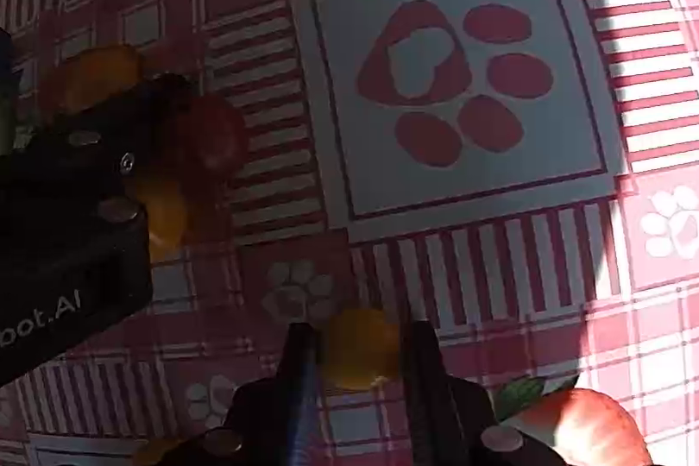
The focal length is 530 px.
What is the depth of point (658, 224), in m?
0.116
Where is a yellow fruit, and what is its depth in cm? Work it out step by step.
Position in the image: (358, 340)
Edge pixels: (360, 308), (360, 390)
Size in pixels = 390 - 308 = 82 px
Actual size ≈ 1.9 cm
Distance = focal length · actual size / size in pixels = 530 · 1.9 / 82 = 12.3 cm
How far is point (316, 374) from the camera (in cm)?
11.9
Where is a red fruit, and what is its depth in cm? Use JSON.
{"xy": [583, 425], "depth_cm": 11.6}
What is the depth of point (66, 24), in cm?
15.3
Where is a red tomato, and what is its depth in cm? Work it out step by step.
Position in the image: (209, 129)
Edge pixels: (183, 108), (244, 161)
Size in pixels = √((244 - 183)² + (161 - 108)²) = 81 px
Actual size ≈ 2.1 cm
Distance = focal length · actual size / size in pixels = 530 · 2.1 / 81 = 13.7 cm
